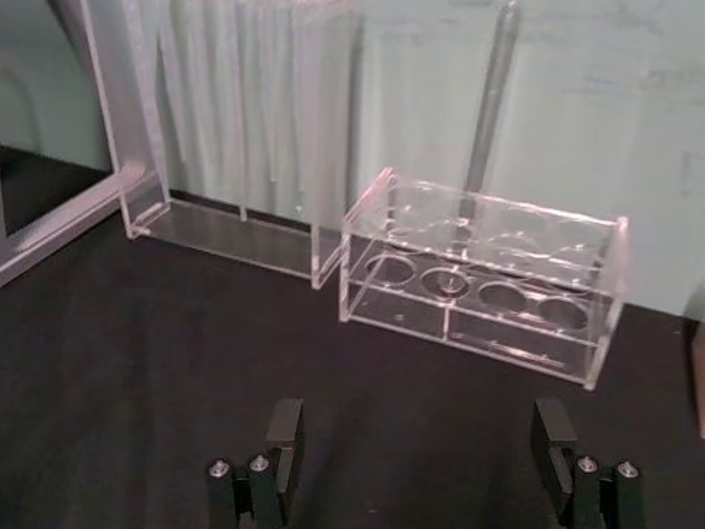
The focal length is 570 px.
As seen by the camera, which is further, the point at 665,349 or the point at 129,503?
the point at 665,349

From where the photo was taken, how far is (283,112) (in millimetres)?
405

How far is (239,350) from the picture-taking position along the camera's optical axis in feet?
1.10

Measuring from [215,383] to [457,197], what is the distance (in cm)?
18.9

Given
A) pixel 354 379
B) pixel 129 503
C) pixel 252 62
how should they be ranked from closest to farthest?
pixel 129 503 → pixel 354 379 → pixel 252 62

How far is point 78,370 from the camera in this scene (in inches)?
12.60

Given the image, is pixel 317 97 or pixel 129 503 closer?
pixel 129 503

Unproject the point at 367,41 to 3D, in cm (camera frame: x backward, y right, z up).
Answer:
(-35.6, 1.0, 14.3)

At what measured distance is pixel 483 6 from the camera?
1.040 ft

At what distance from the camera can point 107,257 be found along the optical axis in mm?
405

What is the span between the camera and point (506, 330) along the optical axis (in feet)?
1.13

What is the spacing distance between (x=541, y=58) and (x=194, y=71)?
242mm

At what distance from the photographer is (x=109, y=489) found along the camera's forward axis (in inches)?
10.40

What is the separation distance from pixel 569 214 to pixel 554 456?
239 mm

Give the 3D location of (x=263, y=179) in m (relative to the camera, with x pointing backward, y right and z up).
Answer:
(-0.447, -0.068, 0.066)

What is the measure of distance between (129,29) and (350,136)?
154mm

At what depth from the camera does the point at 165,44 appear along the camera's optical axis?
0.39 m

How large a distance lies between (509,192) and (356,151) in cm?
11.1

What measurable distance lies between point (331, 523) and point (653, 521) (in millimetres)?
145

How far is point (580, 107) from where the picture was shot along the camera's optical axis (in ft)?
1.07

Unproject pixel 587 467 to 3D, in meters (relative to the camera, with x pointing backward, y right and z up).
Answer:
(-0.137, 0.057, -0.050)

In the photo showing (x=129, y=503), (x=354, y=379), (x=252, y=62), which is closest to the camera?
(x=129, y=503)
